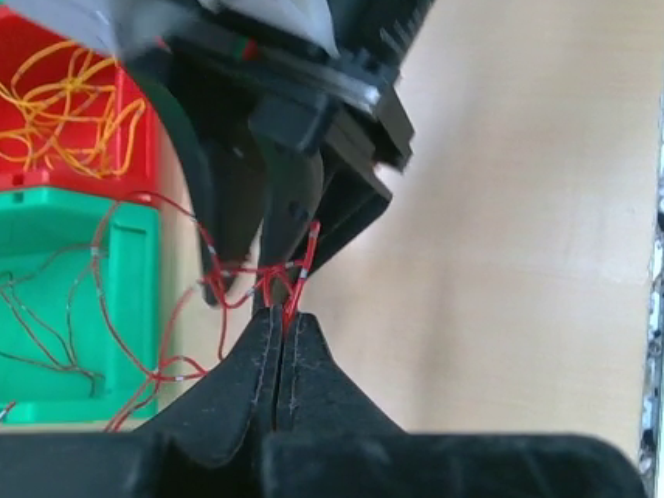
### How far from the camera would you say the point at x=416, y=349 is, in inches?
13.3 inches

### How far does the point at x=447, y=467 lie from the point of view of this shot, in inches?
1.3 inches

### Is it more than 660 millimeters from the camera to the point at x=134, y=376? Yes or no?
no

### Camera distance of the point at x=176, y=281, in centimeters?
37.1 centimeters

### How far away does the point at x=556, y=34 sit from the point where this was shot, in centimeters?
37.3 centimeters

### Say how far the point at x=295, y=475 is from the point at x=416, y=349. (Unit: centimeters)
31.2 centimeters

